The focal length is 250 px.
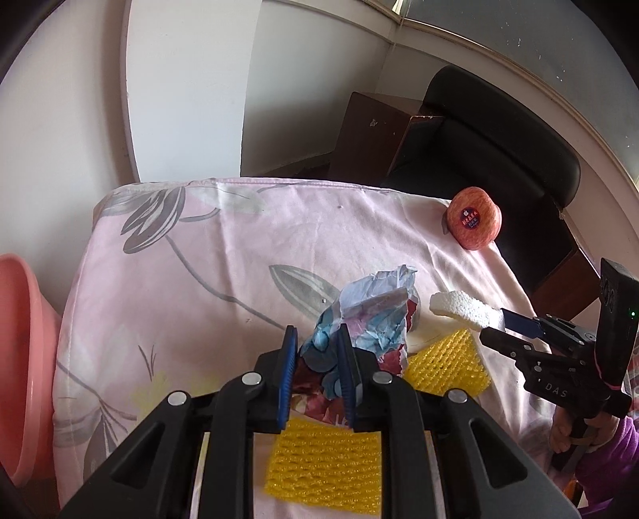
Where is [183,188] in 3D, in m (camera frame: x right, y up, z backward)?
(-0.135, 0.083, -0.210)

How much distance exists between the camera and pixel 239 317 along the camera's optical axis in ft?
0.54

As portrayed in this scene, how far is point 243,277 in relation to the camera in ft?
0.61

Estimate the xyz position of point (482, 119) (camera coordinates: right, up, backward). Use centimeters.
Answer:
(66.6, 61.4, -69.0)

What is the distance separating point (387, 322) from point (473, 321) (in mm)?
112

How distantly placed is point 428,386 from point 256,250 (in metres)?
0.17

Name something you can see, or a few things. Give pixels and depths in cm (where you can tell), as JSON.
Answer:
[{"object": "crumpled paper wrapper", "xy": [372, 315], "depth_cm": 12.5}, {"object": "pink basin", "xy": [20, 359]}, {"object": "pink floral cloth", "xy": [208, 280], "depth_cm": 17.7}]

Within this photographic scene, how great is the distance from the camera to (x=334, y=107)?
1.03 metres

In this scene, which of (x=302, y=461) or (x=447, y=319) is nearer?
(x=302, y=461)

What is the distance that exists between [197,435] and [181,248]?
165mm

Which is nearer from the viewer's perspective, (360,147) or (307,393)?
(307,393)

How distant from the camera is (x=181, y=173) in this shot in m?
0.46

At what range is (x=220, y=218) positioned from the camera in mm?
215

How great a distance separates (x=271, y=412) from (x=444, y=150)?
105.8 centimetres

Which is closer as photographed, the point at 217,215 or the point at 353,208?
the point at 217,215

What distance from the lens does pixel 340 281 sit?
20.6cm

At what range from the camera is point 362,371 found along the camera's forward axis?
3.38 inches

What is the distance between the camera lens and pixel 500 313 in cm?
19.7
